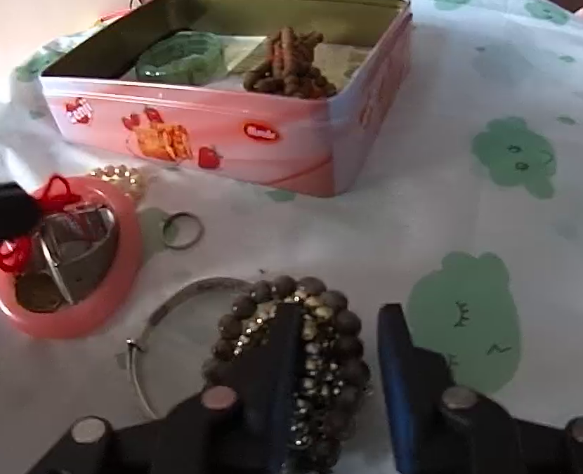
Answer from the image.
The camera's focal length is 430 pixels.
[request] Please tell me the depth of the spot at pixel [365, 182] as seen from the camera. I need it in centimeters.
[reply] 19
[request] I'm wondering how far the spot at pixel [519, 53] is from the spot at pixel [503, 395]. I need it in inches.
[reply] 10
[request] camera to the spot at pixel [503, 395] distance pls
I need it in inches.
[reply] 5
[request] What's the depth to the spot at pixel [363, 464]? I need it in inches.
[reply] 4
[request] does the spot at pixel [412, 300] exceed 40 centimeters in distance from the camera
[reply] no
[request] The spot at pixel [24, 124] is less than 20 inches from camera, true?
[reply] yes
